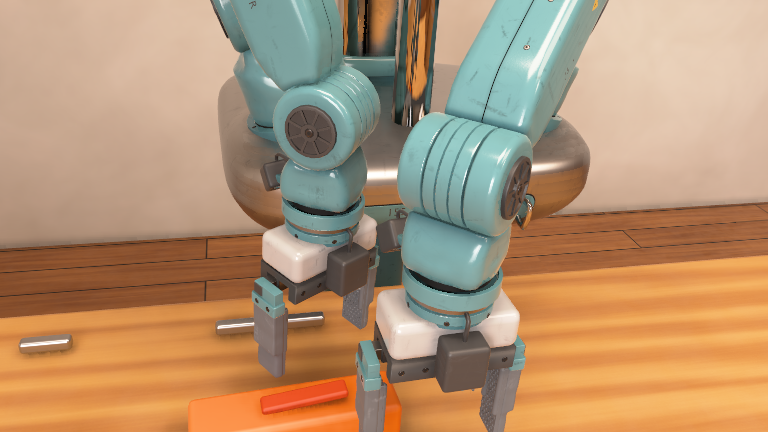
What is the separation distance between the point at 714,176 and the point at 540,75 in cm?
276.0

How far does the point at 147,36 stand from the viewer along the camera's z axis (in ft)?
6.66

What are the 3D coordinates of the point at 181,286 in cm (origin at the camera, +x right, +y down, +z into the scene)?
(-66.6, 23.2, 211.7)

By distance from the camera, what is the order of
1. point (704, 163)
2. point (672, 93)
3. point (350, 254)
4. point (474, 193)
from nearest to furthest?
point (474, 193)
point (350, 254)
point (672, 93)
point (704, 163)

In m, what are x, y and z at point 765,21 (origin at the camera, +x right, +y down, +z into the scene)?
(1.480, -0.754, 2.497)

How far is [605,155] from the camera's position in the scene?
2631 mm

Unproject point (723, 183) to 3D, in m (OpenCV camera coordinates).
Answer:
(1.498, -0.143, 2.841)

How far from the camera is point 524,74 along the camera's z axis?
40.3 centimetres

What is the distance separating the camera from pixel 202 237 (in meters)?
2.40

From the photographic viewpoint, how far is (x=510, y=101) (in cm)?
40.3

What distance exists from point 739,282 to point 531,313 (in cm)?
31.1

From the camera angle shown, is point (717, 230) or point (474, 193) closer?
point (474, 193)

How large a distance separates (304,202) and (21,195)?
2.04 meters

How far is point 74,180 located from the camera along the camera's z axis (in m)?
2.20

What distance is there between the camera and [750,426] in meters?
0.63

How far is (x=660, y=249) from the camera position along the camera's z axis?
2509mm

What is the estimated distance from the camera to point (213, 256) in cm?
228.7

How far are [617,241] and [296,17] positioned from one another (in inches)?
91.87

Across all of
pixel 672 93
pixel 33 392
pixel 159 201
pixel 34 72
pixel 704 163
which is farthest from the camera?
pixel 704 163

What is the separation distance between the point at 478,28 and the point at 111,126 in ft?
4.24

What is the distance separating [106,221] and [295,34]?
206.8cm

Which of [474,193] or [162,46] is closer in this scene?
[474,193]

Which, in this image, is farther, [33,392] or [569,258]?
[569,258]
